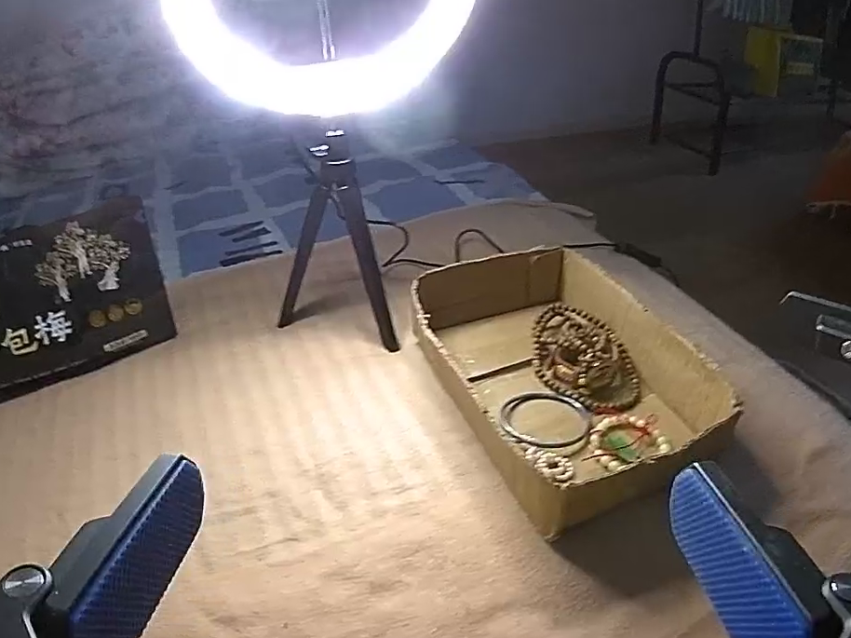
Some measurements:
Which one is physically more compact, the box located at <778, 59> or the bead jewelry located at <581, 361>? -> the bead jewelry
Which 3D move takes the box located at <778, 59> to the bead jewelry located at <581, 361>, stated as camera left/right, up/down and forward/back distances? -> left: 119.2 centimetres, down: 96.3 centimetres, back: 128.8 centimetres
